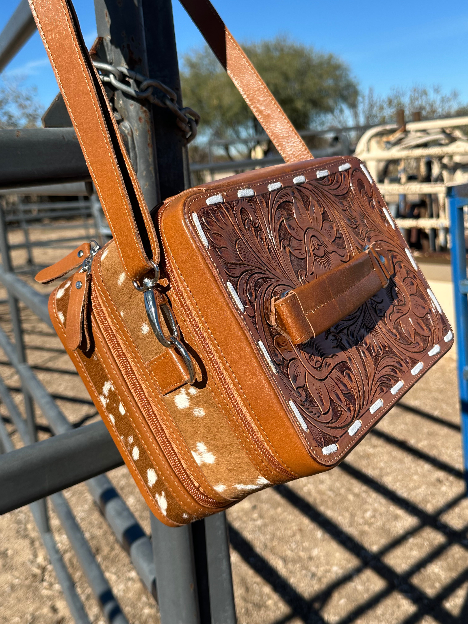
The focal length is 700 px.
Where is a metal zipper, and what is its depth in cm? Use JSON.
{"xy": [218, 370], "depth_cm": 45.4}
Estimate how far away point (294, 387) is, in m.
0.47
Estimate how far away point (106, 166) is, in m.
0.43
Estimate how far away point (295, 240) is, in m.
0.53
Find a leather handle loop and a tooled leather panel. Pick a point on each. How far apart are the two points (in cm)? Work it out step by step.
Leather handle loop: at (332, 296), depth ≈ 52.0 cm
Tooled leather panel: at (302, 256), depth ≈ 52.9 cm
Difference in the image plane ≈ 3.7 cm
Depth difference = 52.9 − 52.0 = 0.9 cm
Total distance = √(difference in the image plane² + depth difference²) = √(3.7² + 0.9²) = 3.8 cm
